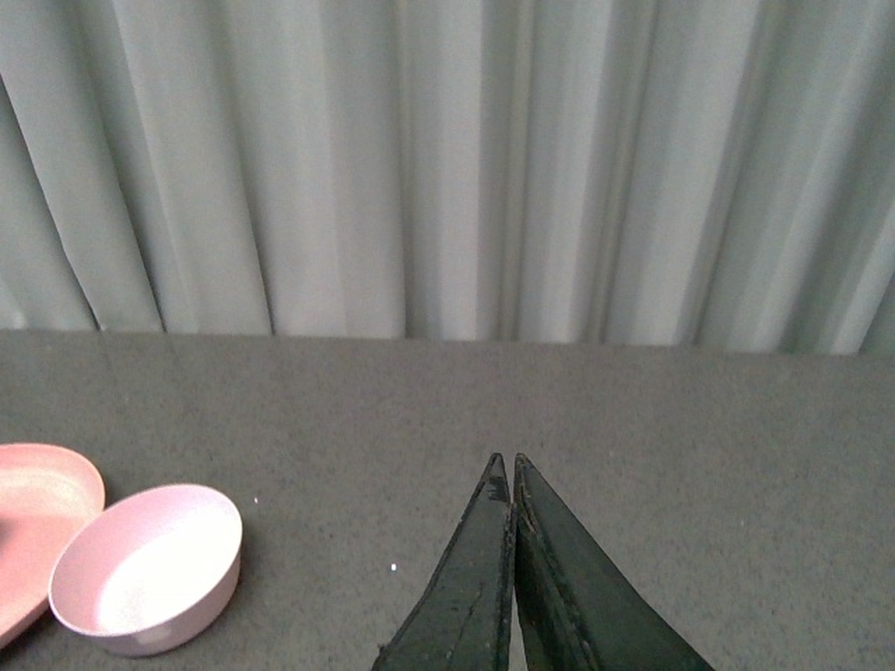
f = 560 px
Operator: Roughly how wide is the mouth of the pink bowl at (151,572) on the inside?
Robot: 5 inches
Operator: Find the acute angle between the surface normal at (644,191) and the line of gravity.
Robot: 89 deg
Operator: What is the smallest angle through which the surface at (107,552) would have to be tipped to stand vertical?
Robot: 19 deg
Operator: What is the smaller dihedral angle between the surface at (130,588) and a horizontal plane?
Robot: 5 deg
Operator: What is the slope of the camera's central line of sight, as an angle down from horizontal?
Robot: 30 deg
